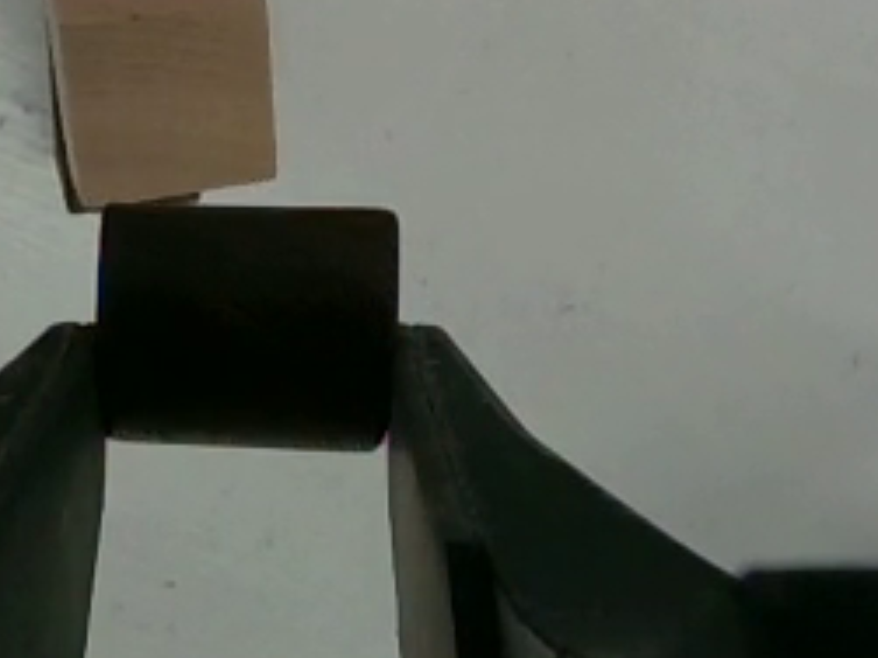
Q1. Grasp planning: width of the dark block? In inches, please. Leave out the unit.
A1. 1.3

